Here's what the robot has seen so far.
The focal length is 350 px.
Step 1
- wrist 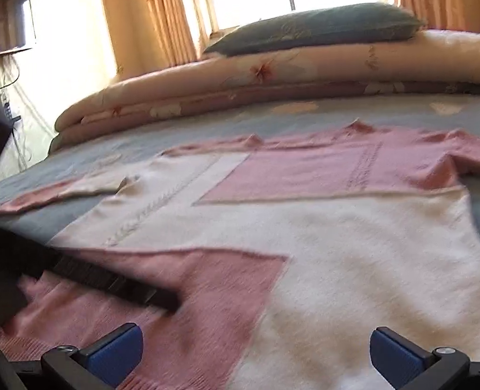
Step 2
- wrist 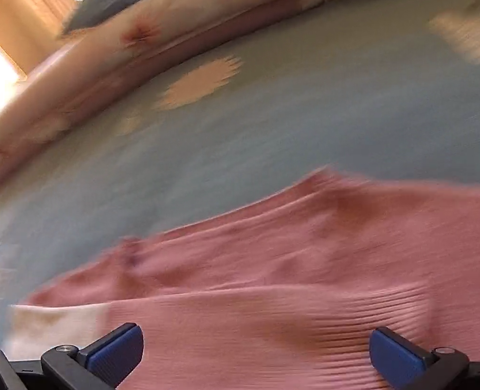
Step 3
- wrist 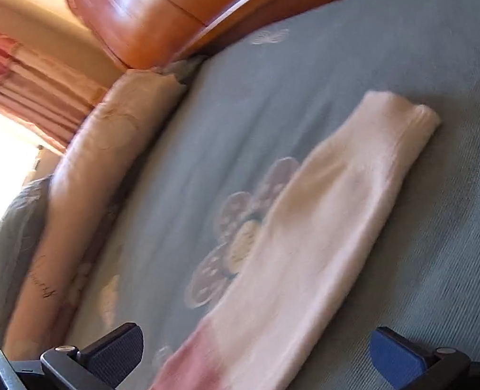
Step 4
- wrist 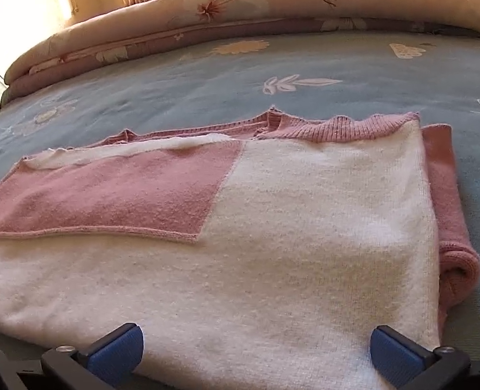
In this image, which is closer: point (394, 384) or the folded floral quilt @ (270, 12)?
Point (394, 384).
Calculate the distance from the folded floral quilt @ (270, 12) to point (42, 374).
95.0 cm.
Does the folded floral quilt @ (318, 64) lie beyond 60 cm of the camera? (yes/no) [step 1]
Yes.
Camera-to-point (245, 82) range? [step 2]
43.7 cm.
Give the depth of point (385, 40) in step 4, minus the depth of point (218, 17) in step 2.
9.2 cm.
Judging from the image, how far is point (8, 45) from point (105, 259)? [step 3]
193.4 cm.
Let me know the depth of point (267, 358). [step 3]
15.5 cm.
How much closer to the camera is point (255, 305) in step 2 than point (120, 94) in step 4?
44.9 cm.
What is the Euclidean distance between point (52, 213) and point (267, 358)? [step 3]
75.8 cm.
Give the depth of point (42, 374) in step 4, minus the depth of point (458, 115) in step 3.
-7.0 cm.
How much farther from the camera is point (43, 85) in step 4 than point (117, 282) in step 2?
90.0 cm.
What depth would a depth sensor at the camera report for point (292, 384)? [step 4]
12.4 cm.
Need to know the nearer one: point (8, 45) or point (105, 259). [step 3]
Point (105, 259).
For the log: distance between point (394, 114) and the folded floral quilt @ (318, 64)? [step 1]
38.4 cm.
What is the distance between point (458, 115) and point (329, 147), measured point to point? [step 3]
8.0 cm.
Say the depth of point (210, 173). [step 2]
32.2 cm.
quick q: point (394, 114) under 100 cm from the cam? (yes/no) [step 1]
Yes.
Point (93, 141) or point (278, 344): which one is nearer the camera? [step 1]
Point (278, 344).
